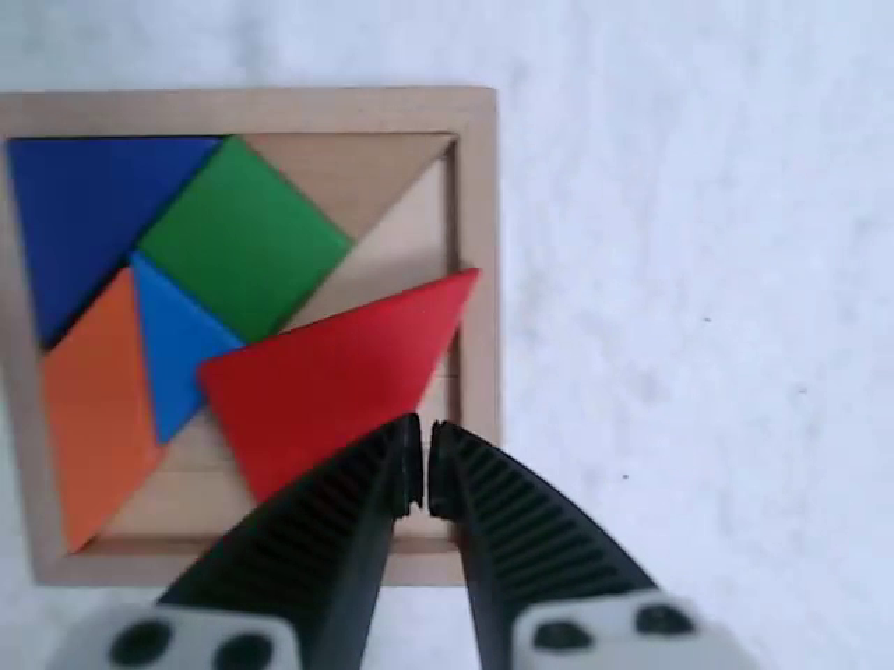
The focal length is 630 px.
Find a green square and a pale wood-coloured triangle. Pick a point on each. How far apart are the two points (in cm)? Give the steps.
Green square: pixel (243, 243), depth ≈ 14.8 cm
Pale wood-coloured triangle: pixel (355, 175), depth ≈ 14.8 cm
Gap across the image ≈ 3.1 cm
Depth gap = 14.8 − 14.8 = 0.0 cm
Total distance = √(gap across the image² + depth gap²) = √(3.1² + 0.0²) = 3.1 cm
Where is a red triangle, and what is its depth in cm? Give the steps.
Location: (294, 397)
Edges: (226, 434), (456, 326)
Size in pixels = √((456 − 226)² + (434 − 326)²) = 254 px
Real size ≈ 6.3 cm
Distance from the camera = focal length × real size ÷ size in pixels = 630 × 6.3 ÷ 254 = 15.6 cm
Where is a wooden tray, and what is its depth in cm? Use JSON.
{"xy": [439, 229], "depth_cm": 15.1}
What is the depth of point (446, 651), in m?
0.174
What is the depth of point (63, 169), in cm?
14.5
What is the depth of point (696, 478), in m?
0.168
